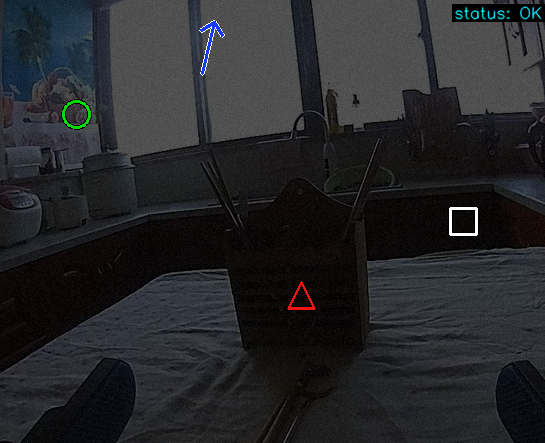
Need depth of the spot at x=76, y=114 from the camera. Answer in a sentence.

The z-distance from the camera to the spot at x=76, y=114 is 8 feet.

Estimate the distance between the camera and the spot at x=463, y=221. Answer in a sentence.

In camera coordinates, the spot at x=463, y=221 has a depth of 5 feet.

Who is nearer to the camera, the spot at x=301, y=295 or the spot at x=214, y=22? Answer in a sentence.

When the spot at x=301, y=295 and the spot at x=214, y=22 are compared by distance to the camera, the closer is the spot at x=301, y=295.

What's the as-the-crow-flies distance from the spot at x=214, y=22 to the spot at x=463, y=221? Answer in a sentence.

As the crow flies, the spot at x=214, y=22 to the spot at x=463, y=221 is 6 feet.

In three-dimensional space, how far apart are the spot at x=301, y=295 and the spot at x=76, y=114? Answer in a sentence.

The distance of the spot at x=301, y=295 from the spot at x=76, y=114 is about 8 feet.

